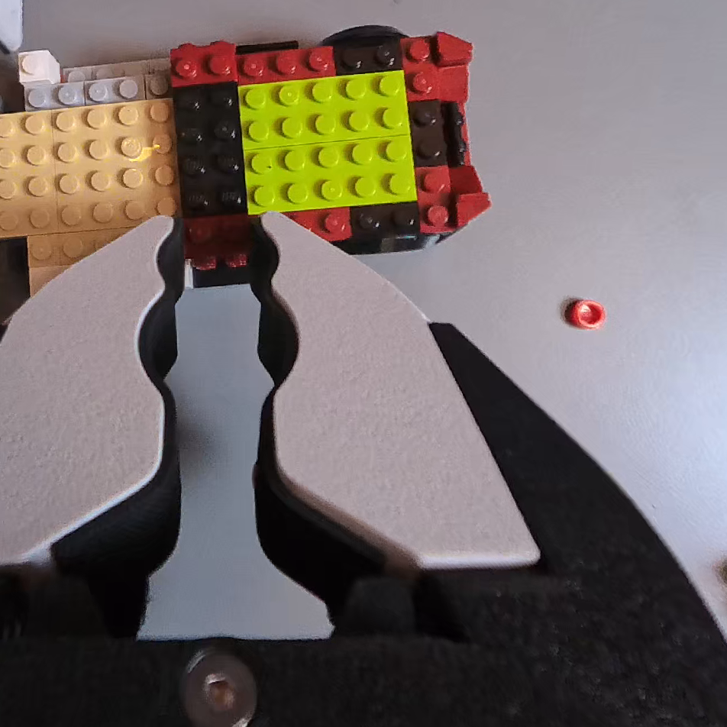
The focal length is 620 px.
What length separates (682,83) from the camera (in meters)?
0.18

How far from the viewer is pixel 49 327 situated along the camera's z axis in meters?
0.09

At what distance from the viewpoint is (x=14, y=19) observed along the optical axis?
5.24 inches

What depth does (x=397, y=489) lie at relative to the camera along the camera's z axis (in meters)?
0.08

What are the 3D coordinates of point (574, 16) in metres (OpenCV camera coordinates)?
(0.057, -0.098, 0.175)

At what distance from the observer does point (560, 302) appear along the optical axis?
0.594ft

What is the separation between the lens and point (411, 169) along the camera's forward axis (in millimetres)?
147

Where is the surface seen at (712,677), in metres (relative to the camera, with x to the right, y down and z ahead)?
(0.029, 0.026, 0.068)

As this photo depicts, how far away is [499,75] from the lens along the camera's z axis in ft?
0.57

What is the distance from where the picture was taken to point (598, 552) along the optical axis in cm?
7.5

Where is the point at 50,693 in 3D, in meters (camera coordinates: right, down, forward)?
(-0.025, 0.026, 0.050)

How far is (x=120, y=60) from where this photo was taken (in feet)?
0.51
